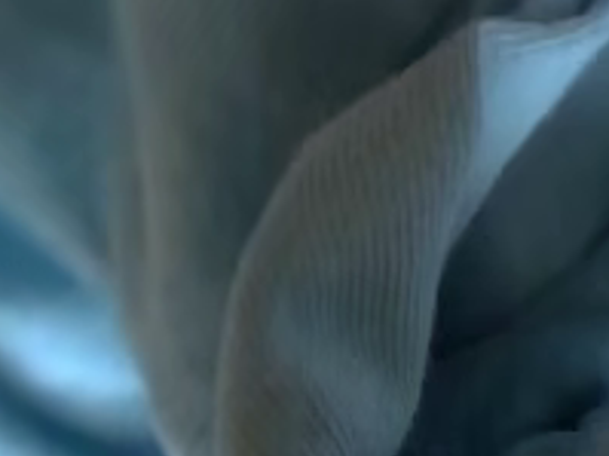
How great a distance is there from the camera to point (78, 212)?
0.420 ft

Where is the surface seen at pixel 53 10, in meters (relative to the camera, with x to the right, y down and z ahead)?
(-0.027, -0.024, 0.116)

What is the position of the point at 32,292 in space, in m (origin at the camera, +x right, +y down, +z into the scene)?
(-0.035, 0.009, 0.143)

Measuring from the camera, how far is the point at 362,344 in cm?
9.9

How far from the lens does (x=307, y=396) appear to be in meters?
0.10

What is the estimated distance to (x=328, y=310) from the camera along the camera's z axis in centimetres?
9.8

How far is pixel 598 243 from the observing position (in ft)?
0.40

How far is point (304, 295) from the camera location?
0.10 metres

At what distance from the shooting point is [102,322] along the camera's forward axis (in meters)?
0.14

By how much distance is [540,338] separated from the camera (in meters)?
0.12

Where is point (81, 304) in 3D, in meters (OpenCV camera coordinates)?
(-0.029, 0.010, 0.143)

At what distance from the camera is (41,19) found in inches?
4.60
